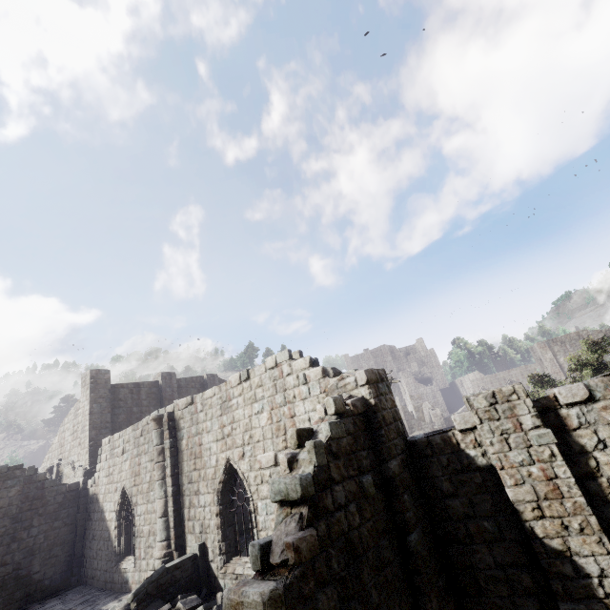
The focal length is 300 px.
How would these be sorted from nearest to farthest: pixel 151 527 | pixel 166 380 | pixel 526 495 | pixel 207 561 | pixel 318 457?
pixel 318 457, pixel 526 495, pixel 207 561, pixel 151 527, pixel 166 380

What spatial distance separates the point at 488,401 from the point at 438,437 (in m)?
1.56

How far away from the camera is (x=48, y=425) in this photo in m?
78.5

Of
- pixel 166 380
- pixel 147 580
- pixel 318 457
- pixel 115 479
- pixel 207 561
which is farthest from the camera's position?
pixel 166 380

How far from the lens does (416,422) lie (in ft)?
159

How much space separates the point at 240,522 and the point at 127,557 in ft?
40.7

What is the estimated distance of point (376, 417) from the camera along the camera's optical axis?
7.63 meters

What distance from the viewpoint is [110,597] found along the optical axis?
44.2 ft

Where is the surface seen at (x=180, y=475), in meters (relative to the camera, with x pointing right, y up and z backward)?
(-5.13, -7.02, -12.58)

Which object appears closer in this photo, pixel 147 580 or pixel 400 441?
pixel 400 441

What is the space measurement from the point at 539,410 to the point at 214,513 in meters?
10.7

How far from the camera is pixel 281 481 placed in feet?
18.0

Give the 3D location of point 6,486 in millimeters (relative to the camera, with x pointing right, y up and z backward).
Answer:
(-15560, -9455, -15883)

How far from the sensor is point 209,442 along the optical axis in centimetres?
1182

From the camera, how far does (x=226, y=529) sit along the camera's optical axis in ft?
34.8

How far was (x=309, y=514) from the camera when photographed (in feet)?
17.0

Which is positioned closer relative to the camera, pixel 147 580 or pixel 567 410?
pixel 567 410

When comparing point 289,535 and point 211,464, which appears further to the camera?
point 211,464

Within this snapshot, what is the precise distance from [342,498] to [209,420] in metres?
7.66

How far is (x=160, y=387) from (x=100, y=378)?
4379mm

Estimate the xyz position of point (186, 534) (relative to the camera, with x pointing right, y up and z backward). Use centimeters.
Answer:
(-456, -880, -1171)

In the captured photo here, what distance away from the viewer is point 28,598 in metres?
14.9

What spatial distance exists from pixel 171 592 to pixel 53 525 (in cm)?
1200
